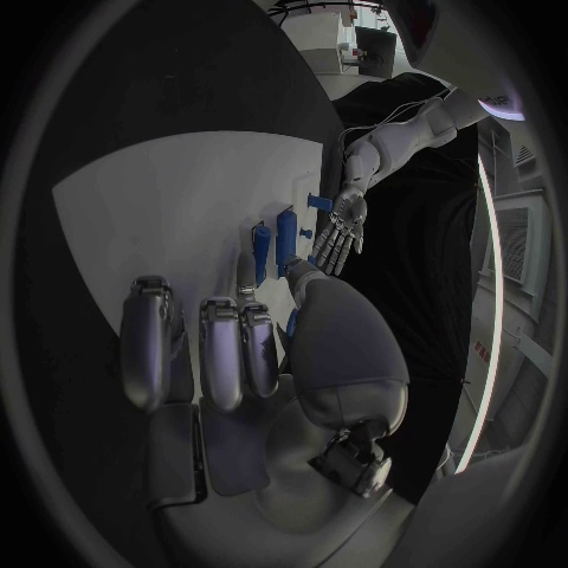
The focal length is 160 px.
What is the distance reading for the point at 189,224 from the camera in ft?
0.33

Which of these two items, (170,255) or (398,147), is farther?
(398,147)

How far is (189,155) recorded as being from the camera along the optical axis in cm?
8.4

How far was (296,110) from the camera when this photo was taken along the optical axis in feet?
0.60

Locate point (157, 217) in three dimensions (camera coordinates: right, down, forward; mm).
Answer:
(-75, -33, 78)

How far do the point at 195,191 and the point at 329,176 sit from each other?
1.535 feet

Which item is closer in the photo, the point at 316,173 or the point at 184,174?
the point at 184,174

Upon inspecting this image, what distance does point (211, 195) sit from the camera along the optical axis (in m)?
0.11

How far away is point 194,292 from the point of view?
0.390 feet

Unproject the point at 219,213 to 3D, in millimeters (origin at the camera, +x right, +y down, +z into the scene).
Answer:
(-51, -47, 124)

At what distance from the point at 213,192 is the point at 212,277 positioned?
2.29 inches

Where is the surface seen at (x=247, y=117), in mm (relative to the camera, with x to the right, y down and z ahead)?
(-30, -125, 117)

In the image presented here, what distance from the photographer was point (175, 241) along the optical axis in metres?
0.09

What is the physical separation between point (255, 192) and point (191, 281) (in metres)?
0.10

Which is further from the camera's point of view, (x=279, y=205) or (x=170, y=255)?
(x=279, y=205)

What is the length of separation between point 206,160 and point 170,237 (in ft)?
0.17

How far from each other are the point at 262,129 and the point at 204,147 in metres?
0.08

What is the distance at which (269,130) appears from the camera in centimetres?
14.8

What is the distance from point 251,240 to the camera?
0.17 m

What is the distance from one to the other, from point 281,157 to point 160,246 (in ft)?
0.55

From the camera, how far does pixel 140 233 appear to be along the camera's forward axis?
70 mm

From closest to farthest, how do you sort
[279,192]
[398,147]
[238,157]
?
[238,157]
[279,192]
[398,147]

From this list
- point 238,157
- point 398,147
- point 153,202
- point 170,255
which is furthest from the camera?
point 398,147
